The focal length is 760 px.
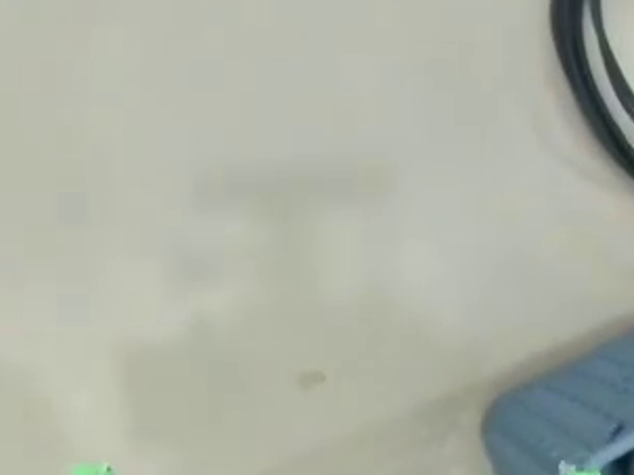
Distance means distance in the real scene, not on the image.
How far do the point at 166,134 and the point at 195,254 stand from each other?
0.181 feet

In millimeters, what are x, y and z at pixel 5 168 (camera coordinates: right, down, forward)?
(-144, -33, 332)

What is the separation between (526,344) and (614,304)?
0.05 meters

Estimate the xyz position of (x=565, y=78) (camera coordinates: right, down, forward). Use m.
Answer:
(0.120, -0.079, 0.353)

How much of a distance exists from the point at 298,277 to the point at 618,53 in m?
0.20

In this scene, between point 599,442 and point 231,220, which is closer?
point 599,442

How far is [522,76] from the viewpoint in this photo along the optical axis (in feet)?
1.15

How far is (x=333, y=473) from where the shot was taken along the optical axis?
0.34 meters

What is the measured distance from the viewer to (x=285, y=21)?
342 millimetres

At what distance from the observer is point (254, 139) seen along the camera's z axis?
0.34 meters

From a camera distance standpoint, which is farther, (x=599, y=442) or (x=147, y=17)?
(x=147, y=17)

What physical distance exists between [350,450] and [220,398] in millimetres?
65

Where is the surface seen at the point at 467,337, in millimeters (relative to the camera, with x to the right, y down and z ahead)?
(70, 47, 350)

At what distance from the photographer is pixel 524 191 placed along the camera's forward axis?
1.155 feet

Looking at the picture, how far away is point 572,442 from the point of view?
25.8cm

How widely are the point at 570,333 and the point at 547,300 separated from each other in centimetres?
2.1

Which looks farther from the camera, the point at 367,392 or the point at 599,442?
the point at 367,392

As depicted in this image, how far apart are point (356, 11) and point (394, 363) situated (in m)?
0.16

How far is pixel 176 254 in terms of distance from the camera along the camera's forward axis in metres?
0.34

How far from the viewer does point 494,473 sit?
0.35 m

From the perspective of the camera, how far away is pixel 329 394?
0.34m
